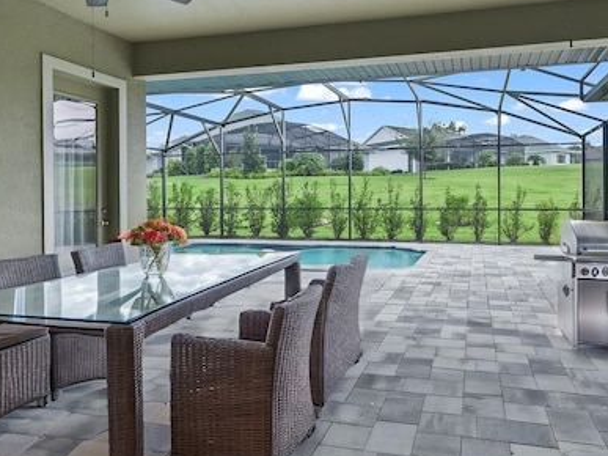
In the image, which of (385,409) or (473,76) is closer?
(385,409)

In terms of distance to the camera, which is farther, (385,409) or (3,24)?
(3,24)

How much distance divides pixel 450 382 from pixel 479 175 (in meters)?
9.18

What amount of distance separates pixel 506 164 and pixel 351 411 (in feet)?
32.1

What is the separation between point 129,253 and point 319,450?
13.5 ft

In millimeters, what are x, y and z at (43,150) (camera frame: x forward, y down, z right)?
(4798, -748, -2453)

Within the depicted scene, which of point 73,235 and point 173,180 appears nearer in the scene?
point 73,235

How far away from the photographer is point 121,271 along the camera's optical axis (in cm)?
345

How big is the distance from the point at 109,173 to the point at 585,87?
7.11 metres

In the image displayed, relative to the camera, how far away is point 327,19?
499 cm

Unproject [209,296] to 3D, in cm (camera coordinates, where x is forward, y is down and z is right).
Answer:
(268, 36, -49)

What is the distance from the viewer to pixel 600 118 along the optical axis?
925cm

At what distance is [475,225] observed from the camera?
1161cm

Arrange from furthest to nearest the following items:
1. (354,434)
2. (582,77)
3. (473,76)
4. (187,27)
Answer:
(473,76), (582,77), (187,27), (354,434)

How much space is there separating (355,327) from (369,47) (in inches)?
119

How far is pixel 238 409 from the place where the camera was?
208 centimetres

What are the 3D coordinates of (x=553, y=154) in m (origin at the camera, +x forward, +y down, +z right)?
(10.96, -1.70, 5.79)

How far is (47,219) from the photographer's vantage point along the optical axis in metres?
4.87

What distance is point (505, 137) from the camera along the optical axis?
36.1 feet

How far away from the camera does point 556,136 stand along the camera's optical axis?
10.8 meters

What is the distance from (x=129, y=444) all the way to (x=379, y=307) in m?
3.74

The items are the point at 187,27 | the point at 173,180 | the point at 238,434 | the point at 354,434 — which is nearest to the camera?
the point at 238,434

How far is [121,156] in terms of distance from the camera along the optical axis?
5884 millimetres
